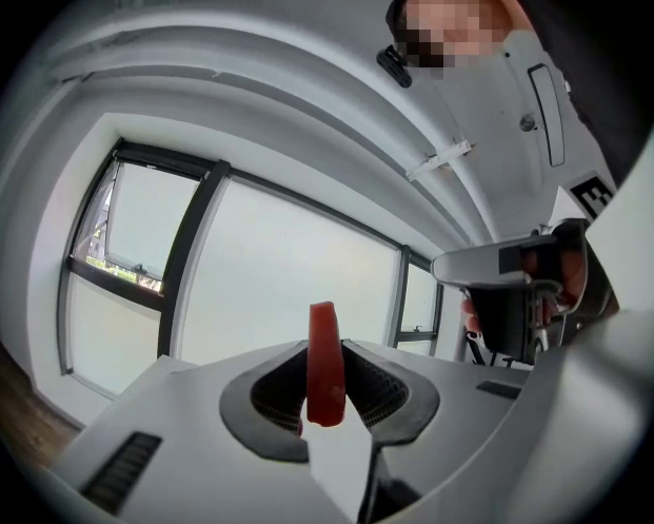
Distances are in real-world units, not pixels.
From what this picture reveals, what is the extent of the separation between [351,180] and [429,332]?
5.952 feet

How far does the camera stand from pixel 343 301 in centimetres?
116.1

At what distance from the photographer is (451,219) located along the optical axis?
3.904ft

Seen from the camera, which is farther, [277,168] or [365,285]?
[365,285]

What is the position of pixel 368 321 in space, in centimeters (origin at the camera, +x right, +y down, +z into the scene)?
(34.3, 49.3, 125.8)

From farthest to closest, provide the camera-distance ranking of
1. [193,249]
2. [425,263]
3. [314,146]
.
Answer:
1. [425,263]
2. [314,146]
3. [193,249]

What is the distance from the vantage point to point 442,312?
1641 millimetres

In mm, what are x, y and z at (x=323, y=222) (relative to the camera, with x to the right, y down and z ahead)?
(-23, -284, 1137)

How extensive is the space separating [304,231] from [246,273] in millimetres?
462

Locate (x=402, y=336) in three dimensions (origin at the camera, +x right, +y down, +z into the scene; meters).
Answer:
(0.719, 0.709, 1.343)

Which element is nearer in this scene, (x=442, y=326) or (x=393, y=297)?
(x=393, y=297)

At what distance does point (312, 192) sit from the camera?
3.138 feet

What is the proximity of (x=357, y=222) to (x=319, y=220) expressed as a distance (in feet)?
0.983

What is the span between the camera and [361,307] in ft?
4.051

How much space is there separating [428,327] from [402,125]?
1.978m

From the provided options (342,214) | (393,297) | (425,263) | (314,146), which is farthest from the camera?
(425,263)

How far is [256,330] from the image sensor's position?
2.816 ft

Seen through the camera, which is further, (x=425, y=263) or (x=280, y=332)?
(x=425, y=263)

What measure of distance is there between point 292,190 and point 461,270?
1.036m

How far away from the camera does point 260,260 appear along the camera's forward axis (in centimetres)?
90.9

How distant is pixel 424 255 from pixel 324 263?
116.0 cm

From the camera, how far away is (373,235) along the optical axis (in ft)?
4.184

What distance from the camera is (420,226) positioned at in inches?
45.65
